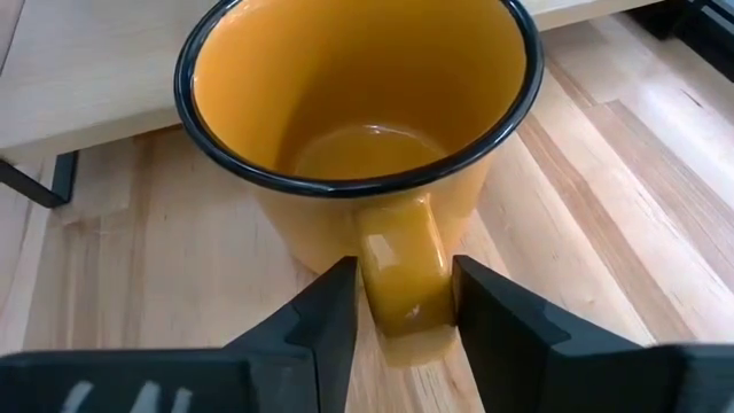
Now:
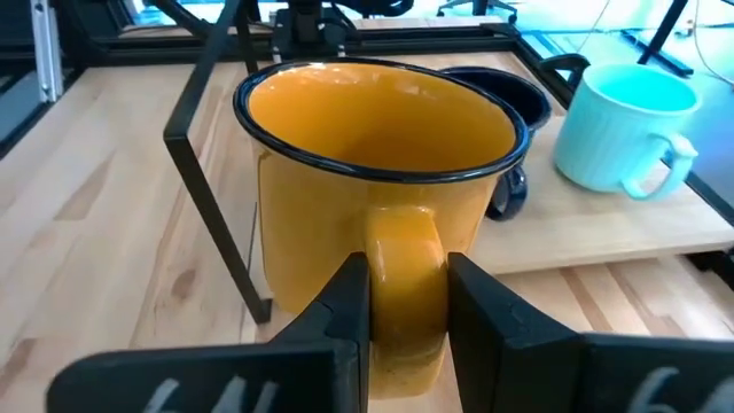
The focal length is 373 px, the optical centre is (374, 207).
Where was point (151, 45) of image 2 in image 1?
out of view
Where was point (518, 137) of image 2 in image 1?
moved
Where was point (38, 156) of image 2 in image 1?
out of view
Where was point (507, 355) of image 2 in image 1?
on the gripper
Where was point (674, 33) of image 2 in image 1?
out of view
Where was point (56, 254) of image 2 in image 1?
out of view
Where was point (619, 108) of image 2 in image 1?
out of view
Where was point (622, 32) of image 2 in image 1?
out of view
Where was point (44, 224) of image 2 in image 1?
out of view
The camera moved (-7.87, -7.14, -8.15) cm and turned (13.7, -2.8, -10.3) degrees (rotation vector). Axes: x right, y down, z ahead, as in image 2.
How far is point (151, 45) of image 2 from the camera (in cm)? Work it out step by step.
In image 1: out of view, so can't triangulate
Depth: about 62.2 cm
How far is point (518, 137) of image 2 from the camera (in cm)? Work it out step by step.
In image 1: it moved, so can't triangulate
Depth: about 12.6 cm
